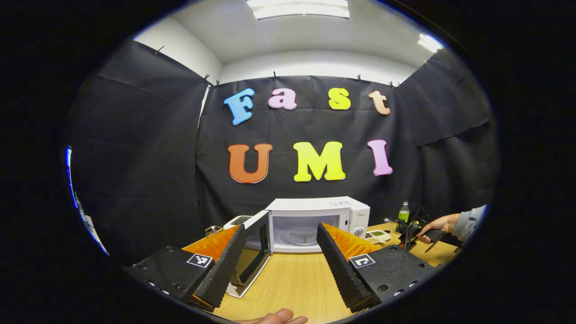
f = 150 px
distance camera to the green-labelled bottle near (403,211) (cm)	47.4
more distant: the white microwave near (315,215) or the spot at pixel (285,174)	spot at pixel (285,174)
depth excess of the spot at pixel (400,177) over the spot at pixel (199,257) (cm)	73.4
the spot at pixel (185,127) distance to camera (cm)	78.8
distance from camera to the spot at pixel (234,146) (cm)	93.9
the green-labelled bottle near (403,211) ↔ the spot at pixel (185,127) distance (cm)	140.4
